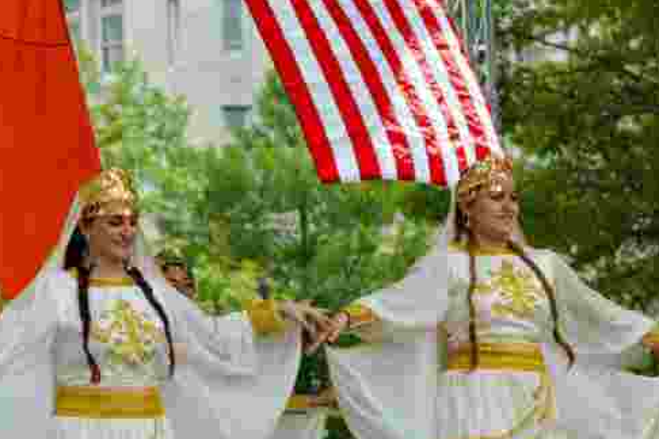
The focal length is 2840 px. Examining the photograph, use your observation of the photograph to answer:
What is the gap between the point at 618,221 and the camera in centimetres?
2361

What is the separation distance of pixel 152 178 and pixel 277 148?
1.87m

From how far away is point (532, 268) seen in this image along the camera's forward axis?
1205cm

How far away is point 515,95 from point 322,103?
9.39m

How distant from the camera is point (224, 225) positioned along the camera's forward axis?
109ft

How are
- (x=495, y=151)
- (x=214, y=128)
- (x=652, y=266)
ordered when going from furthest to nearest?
(x=214, y=128) → (x=652, y=266) → (x=495, y=151)

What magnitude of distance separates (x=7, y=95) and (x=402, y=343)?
4.56m

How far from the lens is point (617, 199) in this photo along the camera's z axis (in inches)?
930

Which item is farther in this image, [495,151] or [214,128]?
[214,128]

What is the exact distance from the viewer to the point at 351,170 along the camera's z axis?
14.8 meters

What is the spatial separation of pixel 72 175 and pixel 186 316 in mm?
4400

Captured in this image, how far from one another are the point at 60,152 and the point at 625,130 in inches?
353

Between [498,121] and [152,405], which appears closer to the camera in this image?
[152,405]

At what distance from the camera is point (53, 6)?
1635 cm

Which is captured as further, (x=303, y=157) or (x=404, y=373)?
(x=303, y=157)

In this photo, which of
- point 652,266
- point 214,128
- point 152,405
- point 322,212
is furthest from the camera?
point 214,128

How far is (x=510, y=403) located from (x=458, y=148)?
364cm

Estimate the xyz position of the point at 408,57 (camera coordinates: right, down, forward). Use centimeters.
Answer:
(43, -88, 1542)

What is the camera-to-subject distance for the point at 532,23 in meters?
25.0

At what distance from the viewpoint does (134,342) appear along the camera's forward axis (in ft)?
36.7

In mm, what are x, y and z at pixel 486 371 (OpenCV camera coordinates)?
(653, 636, 11835)

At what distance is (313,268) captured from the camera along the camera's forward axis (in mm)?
32311

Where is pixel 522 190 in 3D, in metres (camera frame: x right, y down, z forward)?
(1.62, -0.24, 23.87)
